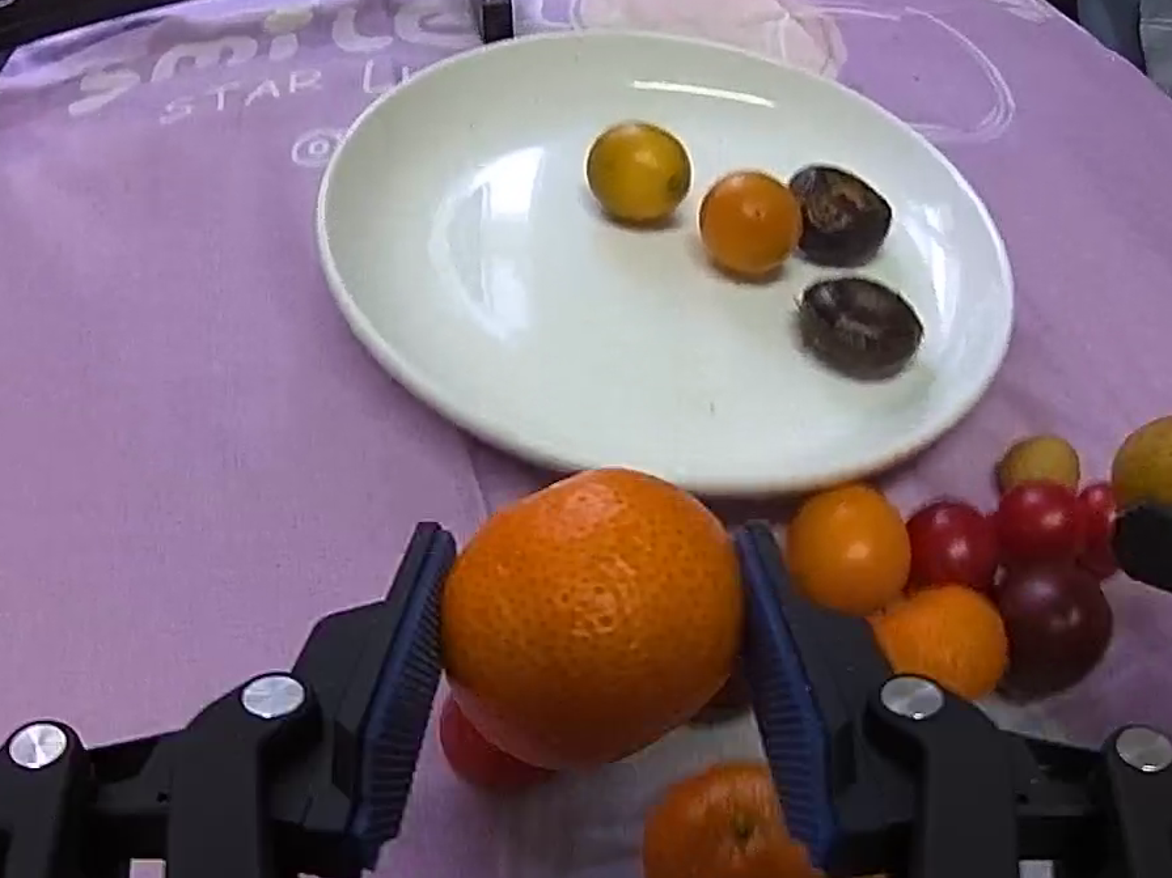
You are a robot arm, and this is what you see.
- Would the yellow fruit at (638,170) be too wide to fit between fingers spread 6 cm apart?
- no
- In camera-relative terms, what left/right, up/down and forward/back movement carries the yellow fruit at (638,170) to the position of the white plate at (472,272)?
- 6.0 cm to the left, 3.8 cm down, 0.3 cm back
